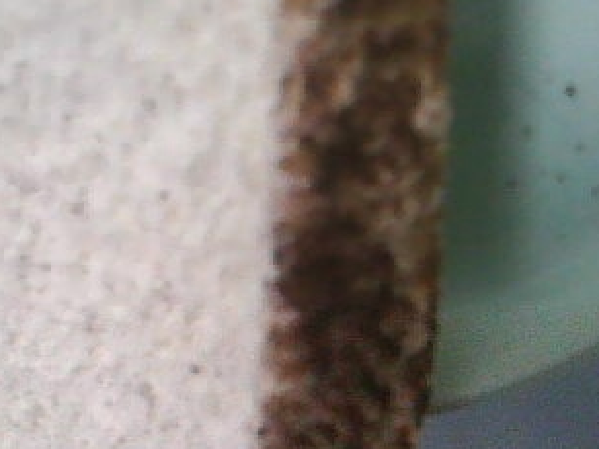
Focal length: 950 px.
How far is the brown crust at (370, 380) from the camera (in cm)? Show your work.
Real size ≈ 1.5 cm
Edges: (264, 373), (430, 385)
Size in the image = √((430 - 264)² + (385 - 373)²) = 166 px
Distance from the camera = focal length · real size / size in the image = 950 · 1.5 / 166 = 8.6 cm
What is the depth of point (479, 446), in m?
0.14
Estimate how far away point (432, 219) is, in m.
0.08
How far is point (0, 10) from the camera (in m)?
0.12
